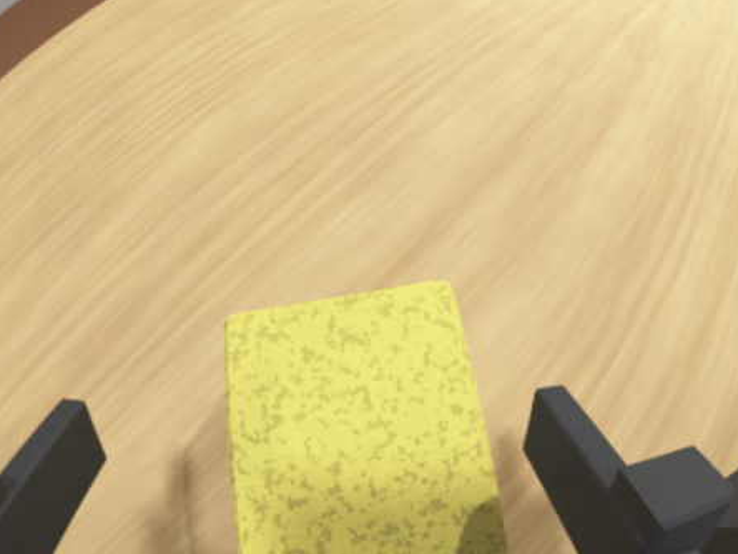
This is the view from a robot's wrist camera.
Input: Please give distance of the sponge at pixel x=361, y=463 from pixel x=148, y=323. Answer in a sentence.
Output: I get 11.2 cm.
Input: ok so the sponge at pixel x=361, y=463 and pixel x=720, y=223, which one is further away from the camera in this shot
Answer in a sentence.
Output: I'd go with pixel x=720, y=223.
Input: depth check: pixel x=625, y=120 vs pixel x=148, y=323, which is farther
Answer in a sentence.
Output: Pixel x=625, y=120 is the farther one.
Input: Pixel x=353, y=32 is how far from the camera? Tell me briefly.
Output: Around 25.0 cm.
Input: what is distance of pixel x=408, y=411 to the camera
Tell me briefly.
Output: Looks like 11.2 cm.
Input: Let me know the depth of pixel x=198, y=147. Answer in a sentence.
Output: Its depth is about 21.1 cm.
Input: How far from the camera would you say pixel x=30, y=291 is? Tell me briefly.
Output: 17.8 cm, roughly.
